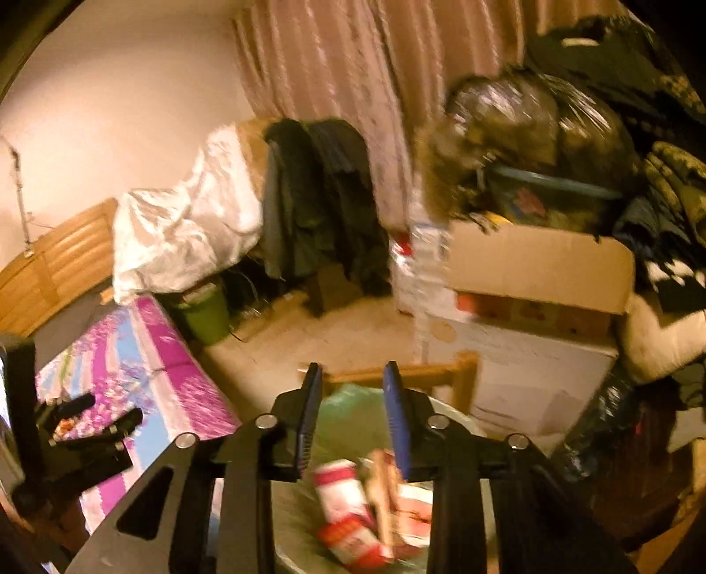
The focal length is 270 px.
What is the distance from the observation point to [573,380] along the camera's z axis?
459 mm

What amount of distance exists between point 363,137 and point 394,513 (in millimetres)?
1289

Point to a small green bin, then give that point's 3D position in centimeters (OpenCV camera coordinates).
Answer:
(203, 314), at (-79.2, 6.6, 129.1)

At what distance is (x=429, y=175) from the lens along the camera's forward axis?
742 mm

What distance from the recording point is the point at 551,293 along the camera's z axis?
15.11 inches

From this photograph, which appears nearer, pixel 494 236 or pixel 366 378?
pixel 366 378

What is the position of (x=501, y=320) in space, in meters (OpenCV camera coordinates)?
(0.342, 0.043, 0.560)

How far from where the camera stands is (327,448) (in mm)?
321

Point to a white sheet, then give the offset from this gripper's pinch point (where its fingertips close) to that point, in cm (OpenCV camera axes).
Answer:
(185,230), offset (-89.0, -41.8, 109.0)

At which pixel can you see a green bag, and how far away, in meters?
[353,406], 0.311 meters

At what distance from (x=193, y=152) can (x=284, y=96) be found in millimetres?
848

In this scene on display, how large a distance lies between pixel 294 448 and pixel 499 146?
19.58 inches

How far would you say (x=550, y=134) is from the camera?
265 mm

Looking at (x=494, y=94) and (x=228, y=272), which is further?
(x=228, y=272)

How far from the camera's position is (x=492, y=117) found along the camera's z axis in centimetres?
31.6

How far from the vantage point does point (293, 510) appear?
0.792ft

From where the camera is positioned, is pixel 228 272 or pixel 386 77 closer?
pixel 386 77

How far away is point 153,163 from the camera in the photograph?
142.3cm

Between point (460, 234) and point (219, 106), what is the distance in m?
2.269

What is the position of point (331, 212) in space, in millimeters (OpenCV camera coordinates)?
(-92, -391, 1141)
